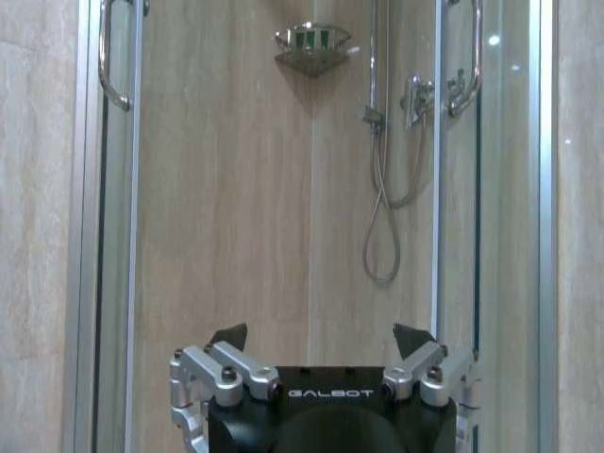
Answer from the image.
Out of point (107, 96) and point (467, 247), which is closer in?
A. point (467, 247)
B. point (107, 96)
B.
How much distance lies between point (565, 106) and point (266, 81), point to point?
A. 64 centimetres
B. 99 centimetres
B.
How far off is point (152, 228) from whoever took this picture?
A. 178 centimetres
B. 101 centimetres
B.
